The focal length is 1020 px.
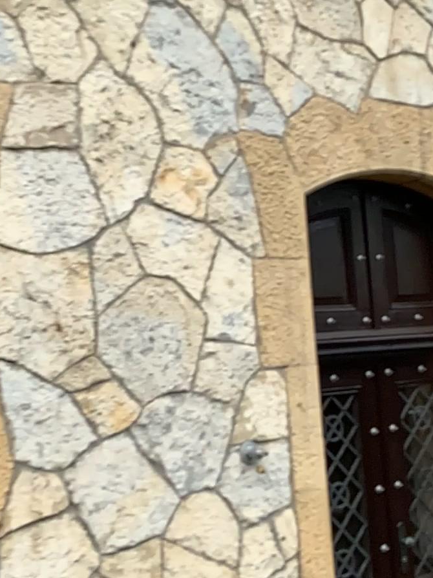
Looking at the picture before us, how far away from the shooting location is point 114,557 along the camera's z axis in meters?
4.12

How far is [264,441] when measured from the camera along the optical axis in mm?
4633

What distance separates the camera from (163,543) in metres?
4.26

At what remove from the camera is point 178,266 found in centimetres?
442

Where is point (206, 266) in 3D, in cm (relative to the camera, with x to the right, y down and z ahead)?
(-4, -10, 451)

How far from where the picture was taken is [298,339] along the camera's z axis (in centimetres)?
480

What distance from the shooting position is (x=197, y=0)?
4.60 metres

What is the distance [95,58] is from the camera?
425cm

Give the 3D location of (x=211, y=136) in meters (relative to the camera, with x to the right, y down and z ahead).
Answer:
(-0.02, -0.69, 4.59)

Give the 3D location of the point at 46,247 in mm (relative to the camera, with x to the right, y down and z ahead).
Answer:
(-678, -167, 4063)

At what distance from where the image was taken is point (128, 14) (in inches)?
172

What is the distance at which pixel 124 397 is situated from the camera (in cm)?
421
